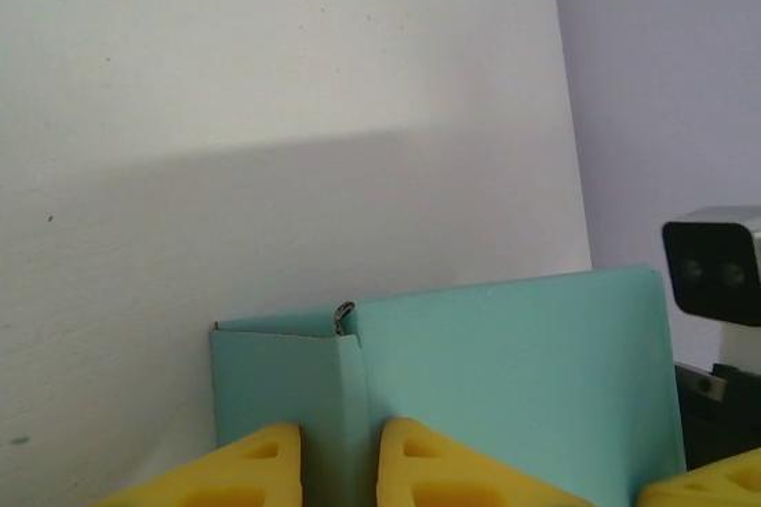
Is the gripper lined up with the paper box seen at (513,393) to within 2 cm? No.
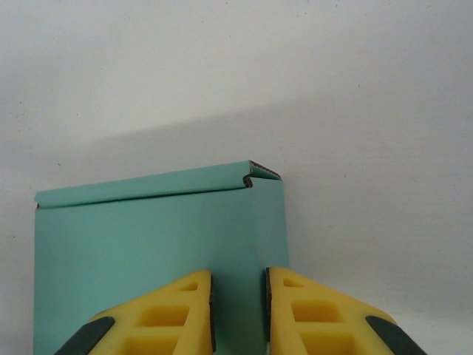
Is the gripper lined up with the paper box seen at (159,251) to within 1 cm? No.
